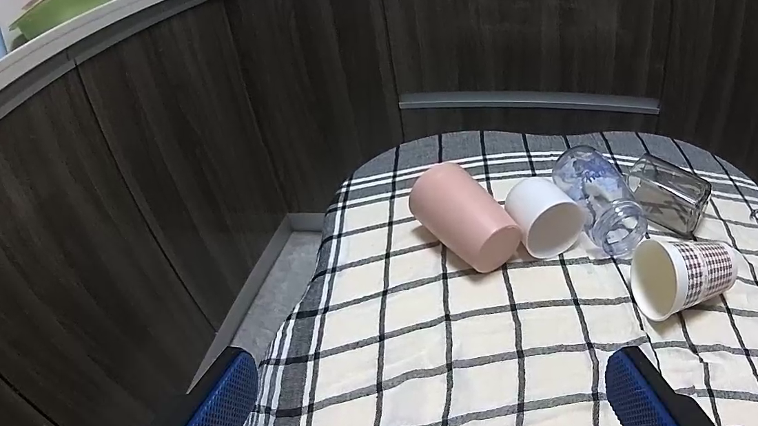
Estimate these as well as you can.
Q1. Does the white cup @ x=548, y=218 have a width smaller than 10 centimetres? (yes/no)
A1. Yes

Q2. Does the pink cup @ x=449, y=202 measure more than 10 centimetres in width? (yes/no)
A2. No

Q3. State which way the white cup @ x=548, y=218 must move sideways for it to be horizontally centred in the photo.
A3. Left

